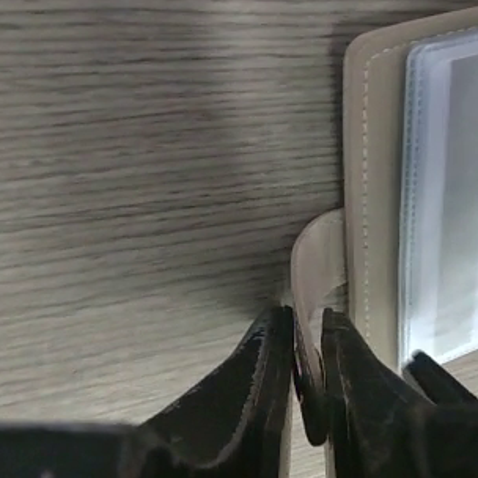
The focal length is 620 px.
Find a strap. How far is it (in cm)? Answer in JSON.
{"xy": [319, 249], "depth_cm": 14.7}
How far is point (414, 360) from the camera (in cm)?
15.3
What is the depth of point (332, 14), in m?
0.12
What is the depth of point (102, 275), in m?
0.13
